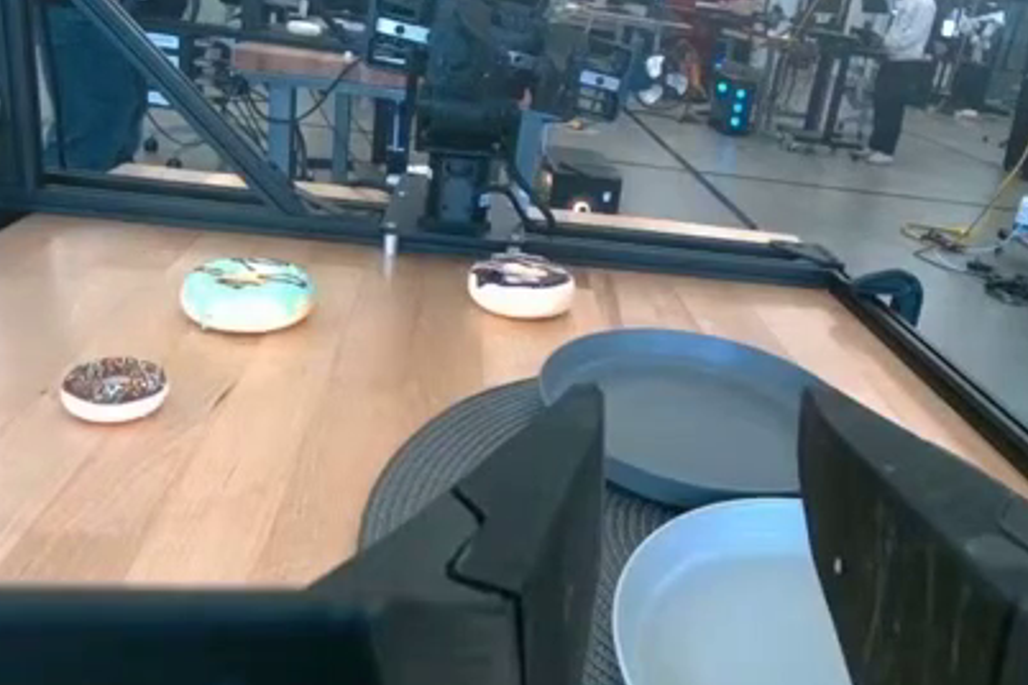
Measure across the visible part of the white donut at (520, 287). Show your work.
Actual size ≈ 8.1 cm
Edges: (469, 286), (574, 286)
Size in the image = 574 - 469 = 105 px
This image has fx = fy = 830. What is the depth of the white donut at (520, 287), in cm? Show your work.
Distance from the camera = focal length * actual size / size in the image = 830 * 8.1 / 105 = 64.0 cm
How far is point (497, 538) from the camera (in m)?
0.067
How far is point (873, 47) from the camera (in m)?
4.290
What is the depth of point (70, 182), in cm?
68.7
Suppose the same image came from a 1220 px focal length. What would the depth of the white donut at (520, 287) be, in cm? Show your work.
Distance from the camera = focal length * actual size / size in the image = 1220 * 8.1 / 105 = 94.1 cm
